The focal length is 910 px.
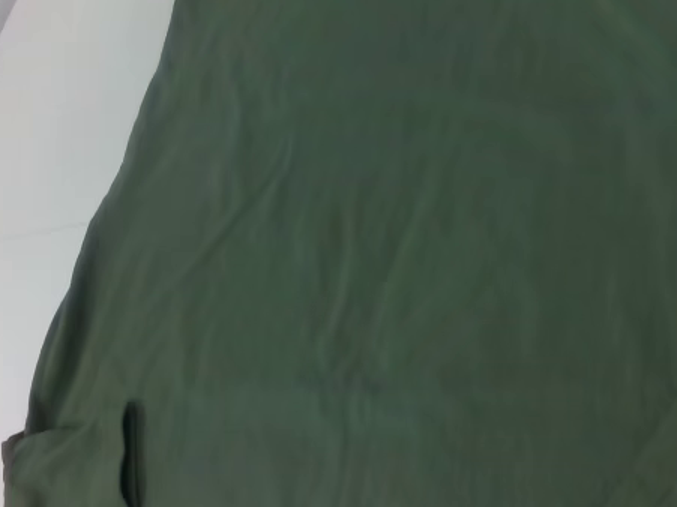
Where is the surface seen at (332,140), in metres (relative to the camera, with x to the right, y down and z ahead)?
(-0.003, -0.063, 0.507)

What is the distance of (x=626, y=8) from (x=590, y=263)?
0.432 feet

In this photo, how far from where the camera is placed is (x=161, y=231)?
57.2 cm

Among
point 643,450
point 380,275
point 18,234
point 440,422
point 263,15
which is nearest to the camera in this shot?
point 643,450

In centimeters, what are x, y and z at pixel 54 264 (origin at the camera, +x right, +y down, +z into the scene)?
(-19.5, 0.8, 64.4)

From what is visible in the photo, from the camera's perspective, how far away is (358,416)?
400mm

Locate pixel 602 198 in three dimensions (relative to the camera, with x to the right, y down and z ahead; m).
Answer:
(0.109, -0.023, 0.370)

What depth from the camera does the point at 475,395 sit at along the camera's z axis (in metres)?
0.36

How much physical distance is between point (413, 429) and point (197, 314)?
6.93 inches

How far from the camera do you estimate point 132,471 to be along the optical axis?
478 mm

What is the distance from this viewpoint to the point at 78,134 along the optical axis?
28.29 inches

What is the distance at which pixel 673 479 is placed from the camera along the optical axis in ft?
0.98

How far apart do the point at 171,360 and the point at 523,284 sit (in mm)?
215

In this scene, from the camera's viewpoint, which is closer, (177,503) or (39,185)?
(177,503)

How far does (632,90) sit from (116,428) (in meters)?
0.32

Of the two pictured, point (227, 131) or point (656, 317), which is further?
point (227, 131)

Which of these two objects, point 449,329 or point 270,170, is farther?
point 270,170

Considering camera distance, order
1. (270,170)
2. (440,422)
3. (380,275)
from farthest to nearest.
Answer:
(270,170) → (380,275) → (440,422)

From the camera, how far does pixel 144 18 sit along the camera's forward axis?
0.74m

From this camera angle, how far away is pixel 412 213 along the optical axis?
17.26 inches

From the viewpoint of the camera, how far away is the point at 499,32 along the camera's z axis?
461mm

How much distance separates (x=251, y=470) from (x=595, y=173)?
20.6cm

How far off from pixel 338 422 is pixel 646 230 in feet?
0.52
